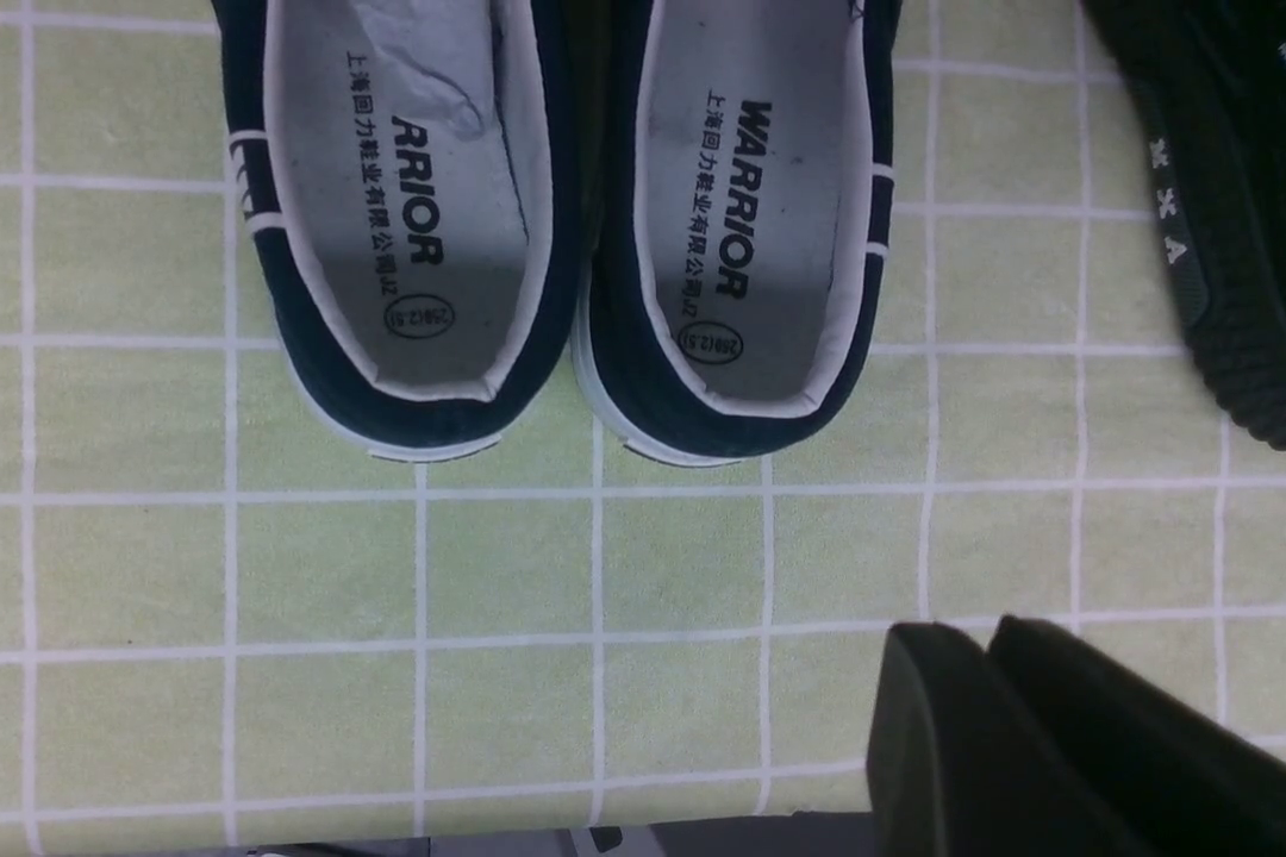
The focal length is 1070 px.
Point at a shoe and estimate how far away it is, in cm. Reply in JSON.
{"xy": [395, 102], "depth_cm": 25.2}
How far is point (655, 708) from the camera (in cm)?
29.8
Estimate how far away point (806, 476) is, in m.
0.307
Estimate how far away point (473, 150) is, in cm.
25.4
